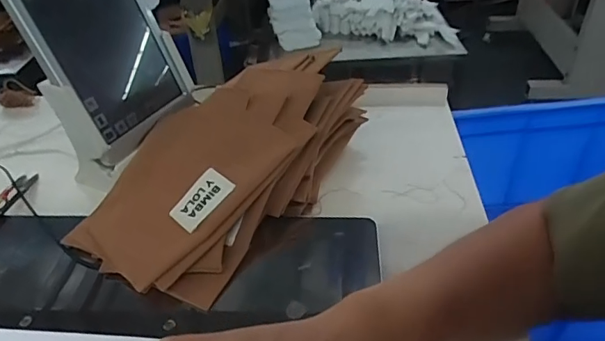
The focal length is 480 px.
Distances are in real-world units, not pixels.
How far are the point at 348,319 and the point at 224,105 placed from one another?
0.294m

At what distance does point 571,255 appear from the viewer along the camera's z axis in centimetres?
32.4

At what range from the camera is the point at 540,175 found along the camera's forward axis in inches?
31.09

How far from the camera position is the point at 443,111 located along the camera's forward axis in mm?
651

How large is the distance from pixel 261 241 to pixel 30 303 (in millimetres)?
203

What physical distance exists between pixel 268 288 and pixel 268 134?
147mm

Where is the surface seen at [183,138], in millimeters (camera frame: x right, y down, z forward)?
(-125, -34, 504)

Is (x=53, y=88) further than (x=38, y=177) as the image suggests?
No

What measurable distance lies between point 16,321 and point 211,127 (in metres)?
0.242

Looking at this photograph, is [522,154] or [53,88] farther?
[522,154]

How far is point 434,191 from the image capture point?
522mm

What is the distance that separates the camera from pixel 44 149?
61.6cm

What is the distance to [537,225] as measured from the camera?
35.9cm

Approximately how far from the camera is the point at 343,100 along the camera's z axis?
51.3 centimetres

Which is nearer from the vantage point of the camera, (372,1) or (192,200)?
(192,200)

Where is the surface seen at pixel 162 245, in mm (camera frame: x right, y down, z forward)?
(-122, 65, 419)

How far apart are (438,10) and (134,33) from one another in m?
1.451

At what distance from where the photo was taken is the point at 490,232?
365 millimetres

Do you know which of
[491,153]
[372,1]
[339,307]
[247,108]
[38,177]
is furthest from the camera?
[372,1]

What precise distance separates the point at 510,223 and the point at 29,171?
1.776ft

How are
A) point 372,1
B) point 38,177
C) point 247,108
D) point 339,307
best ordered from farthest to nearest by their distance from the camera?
1. point 372,1
2. point 38,177
3. point 247,108
4. point 339,307

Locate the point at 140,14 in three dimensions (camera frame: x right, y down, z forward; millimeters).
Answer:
(-186, -179, 552)

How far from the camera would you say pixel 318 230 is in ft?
1.517
